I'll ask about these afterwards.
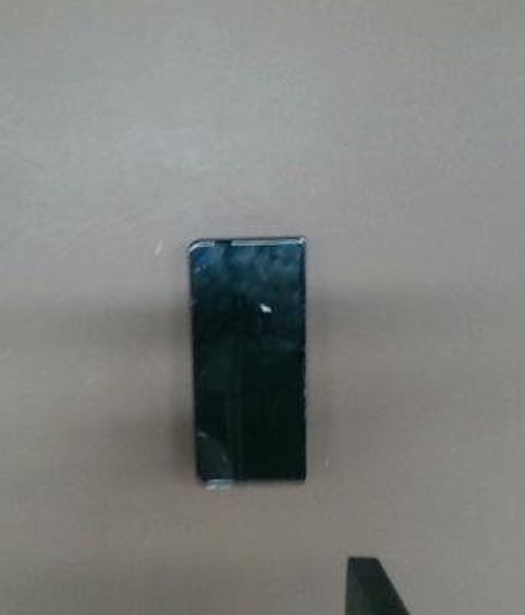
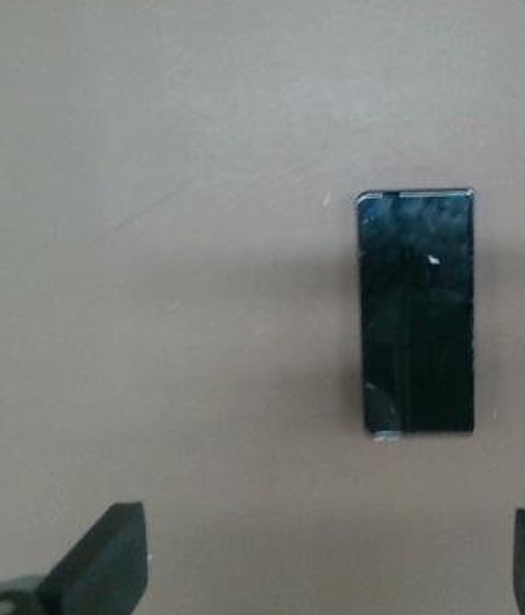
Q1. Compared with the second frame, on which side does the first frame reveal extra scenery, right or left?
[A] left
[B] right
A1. B

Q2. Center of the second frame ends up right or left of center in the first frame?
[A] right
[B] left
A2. B

